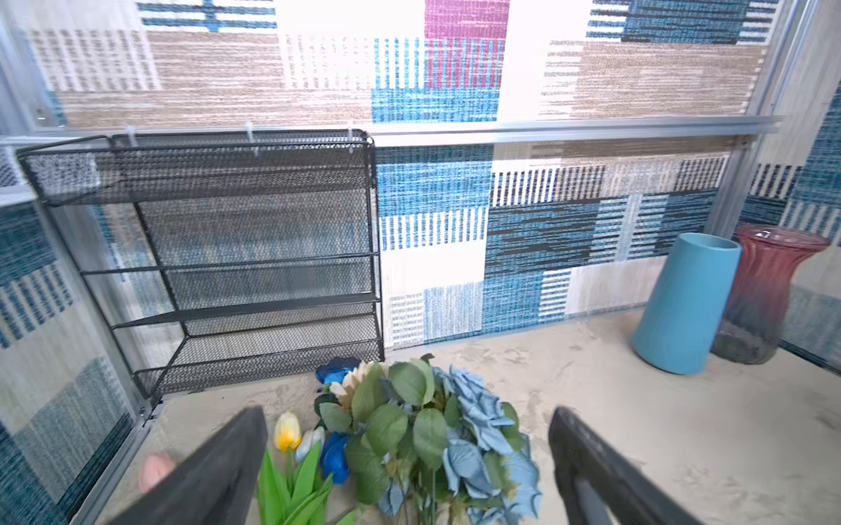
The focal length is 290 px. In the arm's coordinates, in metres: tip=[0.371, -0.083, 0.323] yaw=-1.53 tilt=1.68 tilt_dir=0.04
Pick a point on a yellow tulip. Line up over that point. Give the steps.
Yellow tulip: pixel (287, 429)
Spot straight below the gripper: below the picture
Offset right in the picture ≈ -0.156 m
Offset up in the picture ≈ 0.218 m
Picture right, in the arm's axes = (cos(yaw), sin(yaw)) = (cos(-1.53), sin(-1.53)) = (0.041, -0.999)
Picture up, in the arm's axes = (-sin(yaw), cos(yaw)) = (0.999, 0.041)
Move = offset right × picture right + offset up × picture up = -0.156 × (0.041, -0.999) + 0.218 × (0.999, 0.041) = (0.211, 0.165) m
Target = tip + move = (0.371, -0.083) + (0.211, 0.165) = (0.582, 0.082) m
Distance to move = √(0.211² + 0.165²) = 0.268 m
Lined up before the move (within 0.02 m)? 0.268 ≥ 0.02, so no
